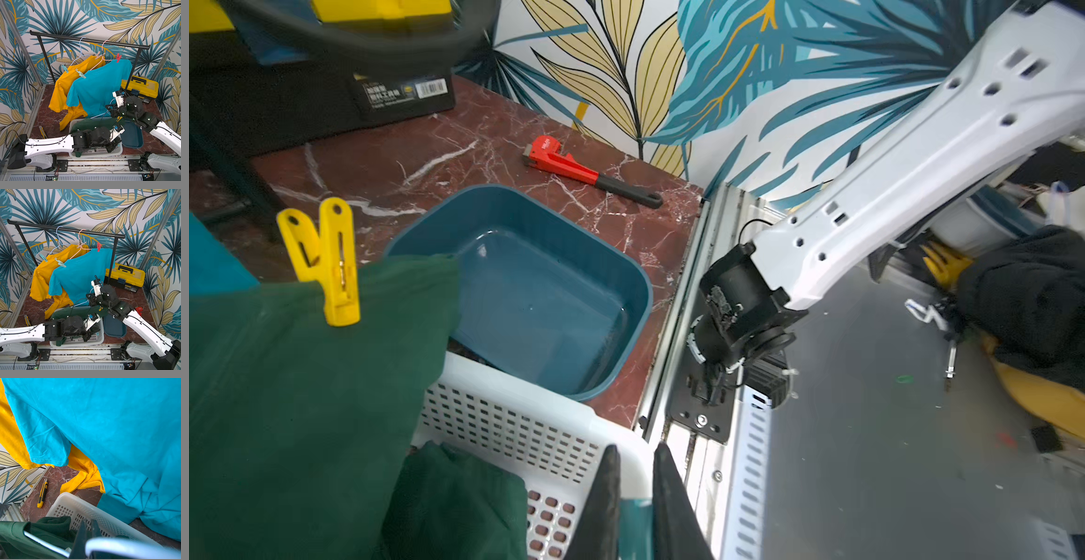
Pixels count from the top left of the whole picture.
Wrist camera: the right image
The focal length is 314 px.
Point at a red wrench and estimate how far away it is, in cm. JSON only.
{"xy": [571, 165], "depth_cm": 48.9}
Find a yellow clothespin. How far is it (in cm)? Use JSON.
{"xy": [327, 261], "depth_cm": 14.3}
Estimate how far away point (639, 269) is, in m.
0.35
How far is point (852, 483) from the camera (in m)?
0.34
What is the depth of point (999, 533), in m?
0.35
